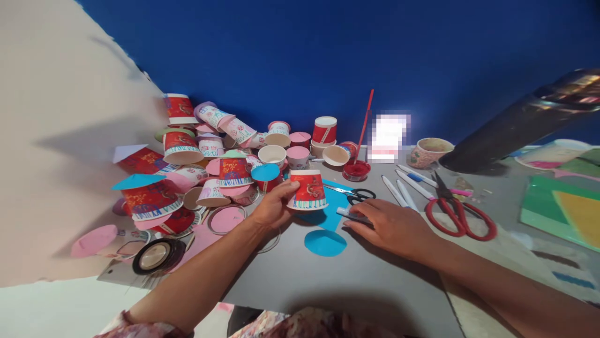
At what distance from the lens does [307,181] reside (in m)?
0.251

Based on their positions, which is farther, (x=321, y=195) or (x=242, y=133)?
(x=242, y=133)

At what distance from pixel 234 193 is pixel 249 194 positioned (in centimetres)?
3.9

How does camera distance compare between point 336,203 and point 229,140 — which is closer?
point 336,203

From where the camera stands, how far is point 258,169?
0.328 metres

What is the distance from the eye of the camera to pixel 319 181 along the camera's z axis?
0.259 m

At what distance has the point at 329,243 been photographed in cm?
27.4

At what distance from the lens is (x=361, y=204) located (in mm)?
263

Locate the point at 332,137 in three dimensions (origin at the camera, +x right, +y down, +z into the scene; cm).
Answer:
(9.9, -11.4, 38.9)

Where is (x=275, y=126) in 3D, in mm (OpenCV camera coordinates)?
(-50, -154, 393)

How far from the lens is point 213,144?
0.379 metres

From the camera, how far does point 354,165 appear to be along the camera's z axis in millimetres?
389

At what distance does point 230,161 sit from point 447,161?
53.1cm

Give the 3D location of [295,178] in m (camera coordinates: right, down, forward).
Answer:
(0.001, 0.018, 0.257)

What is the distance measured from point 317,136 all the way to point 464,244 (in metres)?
0.392

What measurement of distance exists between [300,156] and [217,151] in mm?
212

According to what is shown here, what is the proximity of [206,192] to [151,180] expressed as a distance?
0.319ft

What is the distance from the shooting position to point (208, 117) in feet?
1.199

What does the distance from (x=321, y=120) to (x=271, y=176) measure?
0.222 meters

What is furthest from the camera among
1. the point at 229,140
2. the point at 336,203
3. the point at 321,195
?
the point at 229,140

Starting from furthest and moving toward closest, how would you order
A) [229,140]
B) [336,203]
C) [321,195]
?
[229,140] > [336,203] > [321,195]

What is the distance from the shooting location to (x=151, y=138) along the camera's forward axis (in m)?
0.326
